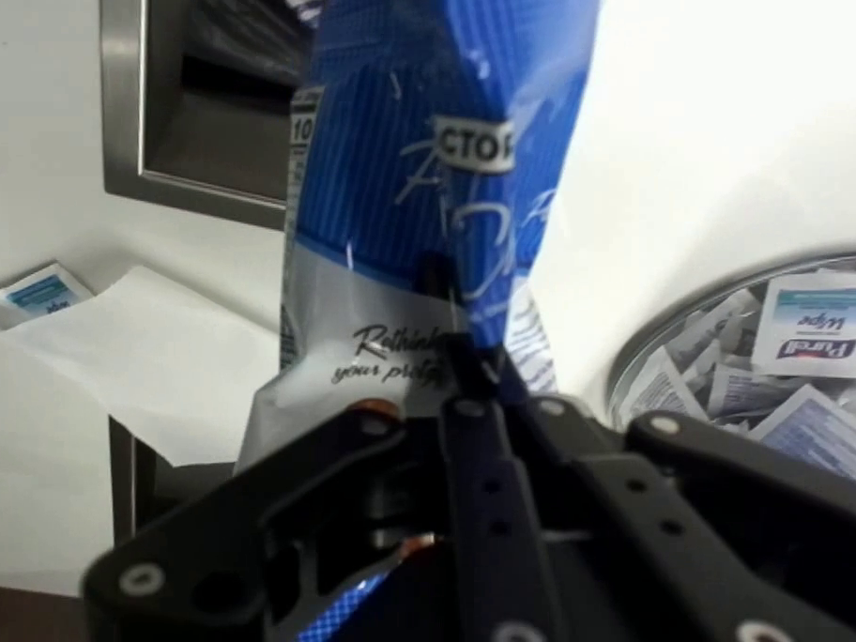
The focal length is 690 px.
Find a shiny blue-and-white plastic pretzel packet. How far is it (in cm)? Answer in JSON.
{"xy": [436, 103], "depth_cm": 12.9}
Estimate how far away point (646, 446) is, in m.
0.117
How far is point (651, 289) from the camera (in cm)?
36.8
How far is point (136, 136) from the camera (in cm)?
31.1
